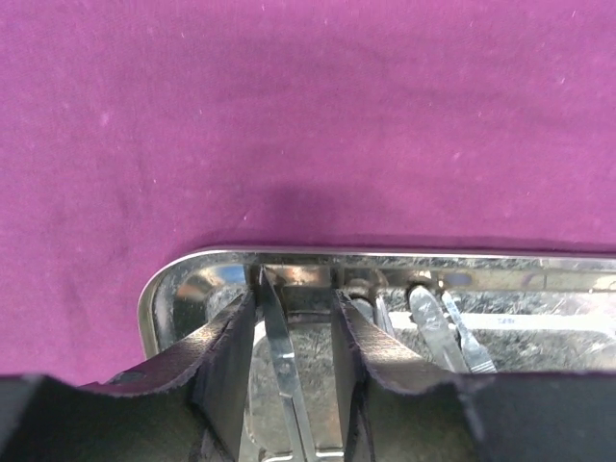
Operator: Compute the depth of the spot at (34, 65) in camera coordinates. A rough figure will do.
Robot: 111 millimeters
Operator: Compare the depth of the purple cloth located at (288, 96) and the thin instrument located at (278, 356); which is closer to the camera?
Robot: the purple cloth
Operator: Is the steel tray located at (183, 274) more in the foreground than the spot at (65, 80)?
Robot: nope
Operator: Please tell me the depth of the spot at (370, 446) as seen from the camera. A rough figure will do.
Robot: 64 millimeters
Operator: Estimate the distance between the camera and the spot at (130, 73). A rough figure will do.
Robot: 112 millimeters
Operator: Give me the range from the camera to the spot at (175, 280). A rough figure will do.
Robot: 140 millimeters
